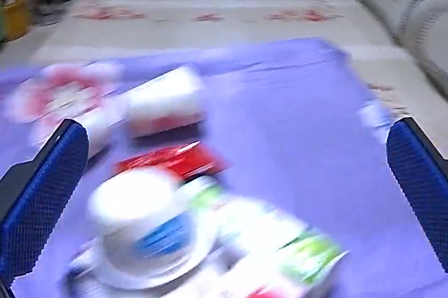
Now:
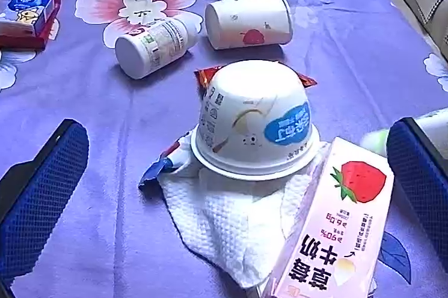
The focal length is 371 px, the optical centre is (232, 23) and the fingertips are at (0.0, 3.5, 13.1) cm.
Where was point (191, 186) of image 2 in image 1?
[100, 285]
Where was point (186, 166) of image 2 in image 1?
[93, 268]
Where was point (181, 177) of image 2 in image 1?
[90, 277]
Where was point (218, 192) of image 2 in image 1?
[117, 294]
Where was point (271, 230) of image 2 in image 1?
out of view
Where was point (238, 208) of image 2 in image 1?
out of view
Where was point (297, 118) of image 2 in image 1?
[169, 231]
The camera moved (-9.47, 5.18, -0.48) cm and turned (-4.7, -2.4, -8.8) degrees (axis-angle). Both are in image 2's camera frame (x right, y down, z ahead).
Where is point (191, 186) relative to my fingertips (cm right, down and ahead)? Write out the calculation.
Match in image 1: (100, 285)
Lens distortion: too large to triangulate
Depth ≈ 25.8 cm
Right of the camera ≈ -3.1 cm
Down from the camera ≈ 12.3 cm
Offset = (right, down, depth) − fingertips = (-3.1, 12.3, 25.8) − (0.0, 3.5, 13.1) = (-3.1, 8.8, 12.7) cm
Would closing now pinch that exact spot? no
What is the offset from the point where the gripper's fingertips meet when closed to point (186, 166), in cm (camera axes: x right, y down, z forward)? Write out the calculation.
Match in image 1: (93, 268)
Lens distortion: too large to triangulate
Depth ≈ 25.8 cm
Right of the camera ≈ -3.4 cm
Down from the camera ≈ 10.6 cm
Offset = (right, down, depth) − fingertips = (-3.4, 10.6, 25.8) − (0.0, 3.5, 13.1) = (-3.4, 7.1, 12.7) cm
Would closing now pinch that exact spot? no
